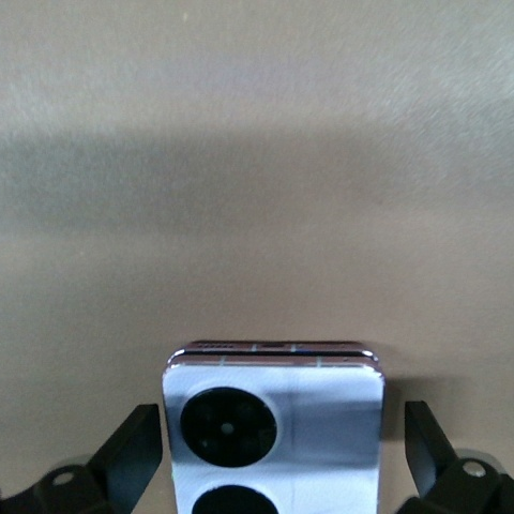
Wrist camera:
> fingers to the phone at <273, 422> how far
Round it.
3 cm
